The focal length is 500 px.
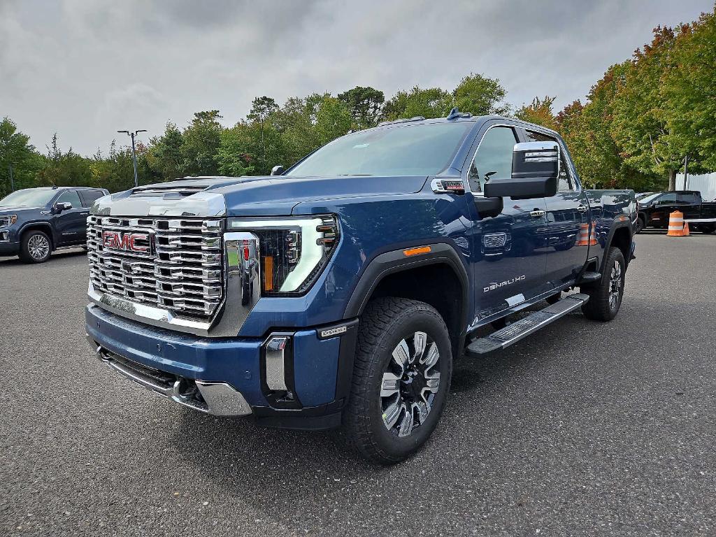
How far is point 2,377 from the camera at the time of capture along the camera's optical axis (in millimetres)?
4012

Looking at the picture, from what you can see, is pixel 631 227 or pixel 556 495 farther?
pixel 631 227

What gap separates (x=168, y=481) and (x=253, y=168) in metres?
48.9

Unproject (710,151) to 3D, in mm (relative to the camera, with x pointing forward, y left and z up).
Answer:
(20547, -14453, 4808)

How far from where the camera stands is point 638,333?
16.4ft

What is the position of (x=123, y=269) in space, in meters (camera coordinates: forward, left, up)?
(2.57, 1.20, -0.01)

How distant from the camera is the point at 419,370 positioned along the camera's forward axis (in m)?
2.69

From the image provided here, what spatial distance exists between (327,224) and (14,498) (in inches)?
78.1

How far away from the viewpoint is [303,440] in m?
2.92

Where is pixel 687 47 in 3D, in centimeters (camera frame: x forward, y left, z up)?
(2094, -1379, 923)

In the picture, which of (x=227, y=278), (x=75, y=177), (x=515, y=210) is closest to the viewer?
(x=227, y=278)

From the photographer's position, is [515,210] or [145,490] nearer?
[145,490]

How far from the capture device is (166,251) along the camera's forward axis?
7.48 ft

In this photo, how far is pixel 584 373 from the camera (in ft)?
12.9

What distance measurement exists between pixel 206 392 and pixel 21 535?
97cm

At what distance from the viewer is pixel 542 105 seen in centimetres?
5591

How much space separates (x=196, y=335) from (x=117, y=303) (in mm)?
718

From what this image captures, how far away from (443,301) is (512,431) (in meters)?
0.87

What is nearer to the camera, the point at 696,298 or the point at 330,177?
the point at 330,177

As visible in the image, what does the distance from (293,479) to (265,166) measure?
51.0 m

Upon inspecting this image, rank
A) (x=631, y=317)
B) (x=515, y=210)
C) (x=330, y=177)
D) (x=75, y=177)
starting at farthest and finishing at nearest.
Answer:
(x=75, y=177)
(x=631, y=317)
(x=515, y=210)
(x=330, y=177)

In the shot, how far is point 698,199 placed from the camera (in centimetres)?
1867

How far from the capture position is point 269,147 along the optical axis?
170ft
